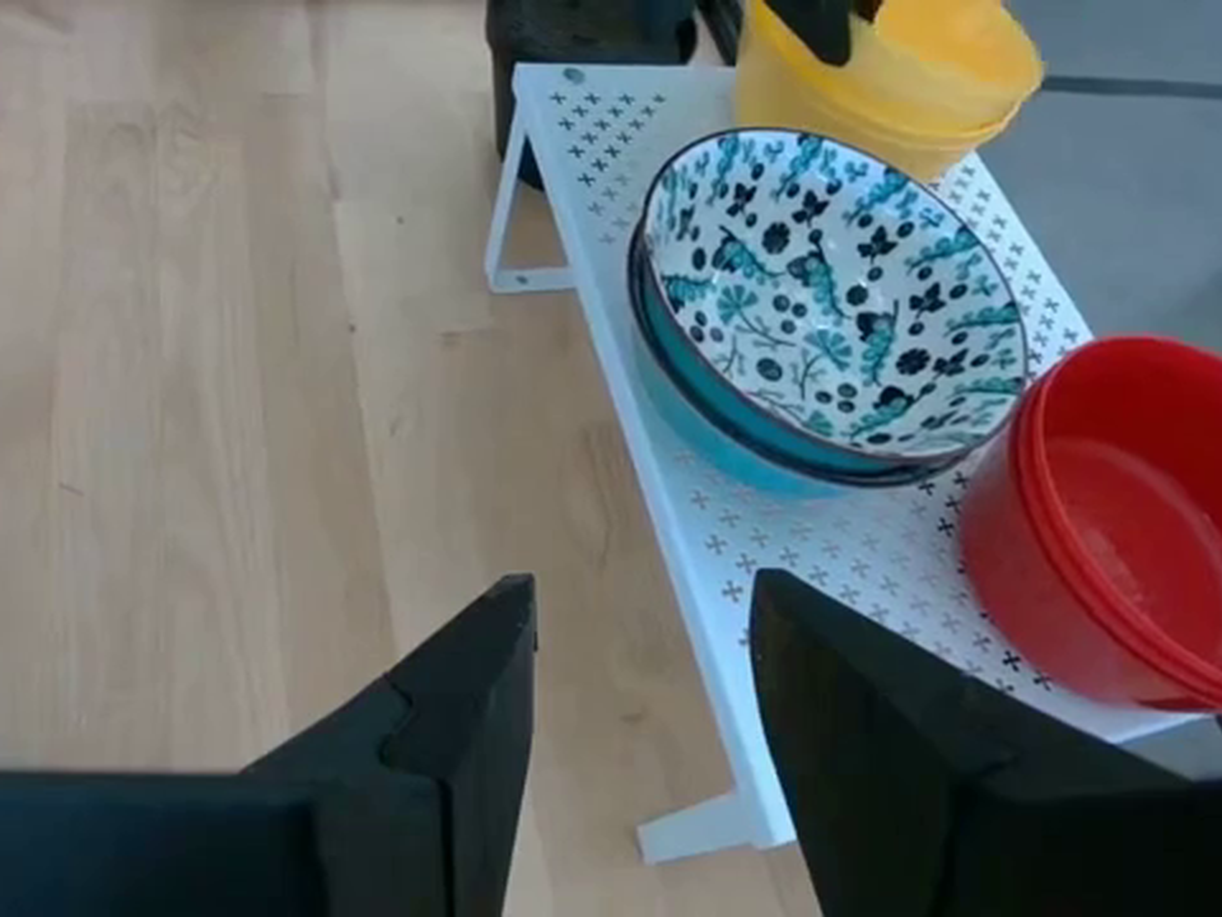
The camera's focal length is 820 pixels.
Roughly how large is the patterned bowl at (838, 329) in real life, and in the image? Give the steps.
Actual size: about 11.9 cm
Edges: (645, 216), (1014, 401)
Size in pixels = sqrt((1014 - 645)^2 + (401 - 216)^2) = 413 px
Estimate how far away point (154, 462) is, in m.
0.38
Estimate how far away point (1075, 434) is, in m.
0.29
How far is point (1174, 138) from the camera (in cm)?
229.9
